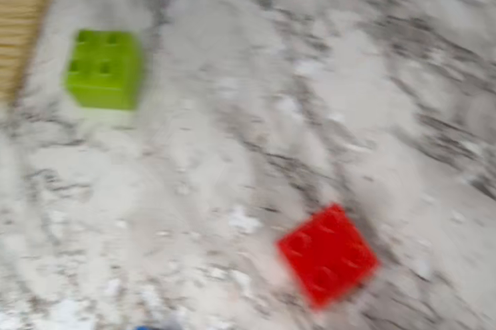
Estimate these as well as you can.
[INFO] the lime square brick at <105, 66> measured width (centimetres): 3.7
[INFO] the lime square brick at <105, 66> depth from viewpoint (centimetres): 22.1
